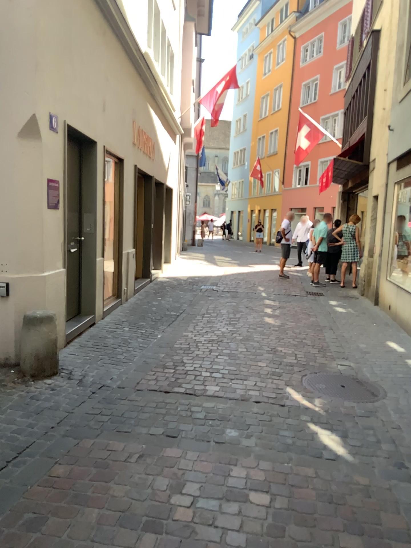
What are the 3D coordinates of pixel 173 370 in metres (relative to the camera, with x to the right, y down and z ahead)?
(-0.31, 0.91, 4.24)

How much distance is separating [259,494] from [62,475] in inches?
41.8

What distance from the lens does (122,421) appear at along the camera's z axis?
3156 mm

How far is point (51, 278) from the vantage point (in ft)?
14.3

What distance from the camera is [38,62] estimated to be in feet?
12.9

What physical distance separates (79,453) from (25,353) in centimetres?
148

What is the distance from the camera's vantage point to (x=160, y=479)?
2443mm

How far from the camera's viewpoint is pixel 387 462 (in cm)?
281

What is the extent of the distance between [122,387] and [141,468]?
4.28 feet

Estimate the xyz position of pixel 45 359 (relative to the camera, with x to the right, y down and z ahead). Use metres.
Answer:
(-1.40, 0.76, 3.94)

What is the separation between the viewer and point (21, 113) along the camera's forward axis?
3.96 metres

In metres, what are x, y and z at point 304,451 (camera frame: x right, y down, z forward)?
(0.61, 1.13, 2.86)

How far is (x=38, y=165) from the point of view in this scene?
4.11 metres

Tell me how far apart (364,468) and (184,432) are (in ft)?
3.73

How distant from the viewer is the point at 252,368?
4.43 m

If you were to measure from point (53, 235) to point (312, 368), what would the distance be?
9.46 ft

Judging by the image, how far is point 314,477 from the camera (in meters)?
2.56
